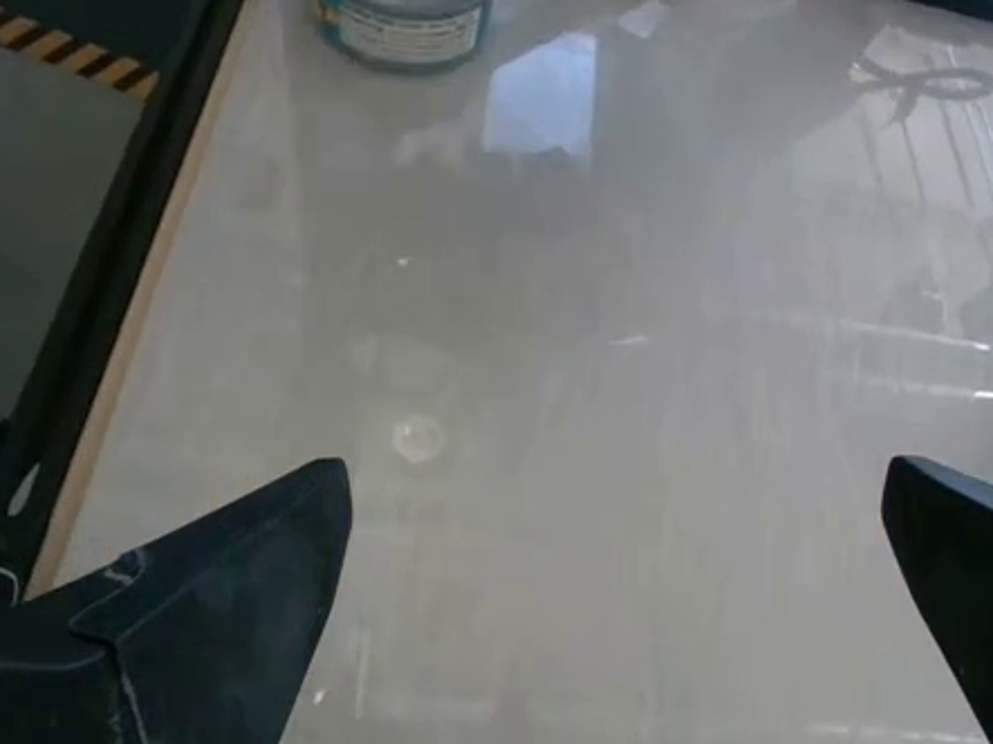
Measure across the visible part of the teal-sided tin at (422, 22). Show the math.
True size: about 7.4 cm
Opposite edges: (321, 22), (487, 22)
Apparent size = 487 - 321 = 166 px
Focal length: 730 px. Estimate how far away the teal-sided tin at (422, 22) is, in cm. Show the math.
Depth = focal length * true size / apparent size = 730 * 7.4 / 166 = 32.5 cm
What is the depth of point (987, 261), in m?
0.368
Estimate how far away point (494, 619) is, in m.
0.230
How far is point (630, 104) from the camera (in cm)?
36.0
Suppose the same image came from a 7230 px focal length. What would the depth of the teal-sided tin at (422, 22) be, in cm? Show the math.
Depth = focal length * true size / apparent size = 7230 * 7.4 / 166 = 322.3 cm
